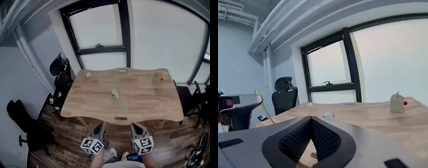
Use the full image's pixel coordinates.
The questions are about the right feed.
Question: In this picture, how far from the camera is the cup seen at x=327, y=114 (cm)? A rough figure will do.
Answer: 49

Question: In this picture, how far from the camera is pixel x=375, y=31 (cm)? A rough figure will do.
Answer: 87

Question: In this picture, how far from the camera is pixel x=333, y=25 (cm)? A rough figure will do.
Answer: 90

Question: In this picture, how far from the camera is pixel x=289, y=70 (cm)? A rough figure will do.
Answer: 128

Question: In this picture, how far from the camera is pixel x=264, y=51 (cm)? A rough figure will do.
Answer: 133

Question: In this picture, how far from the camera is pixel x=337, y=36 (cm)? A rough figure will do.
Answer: 107

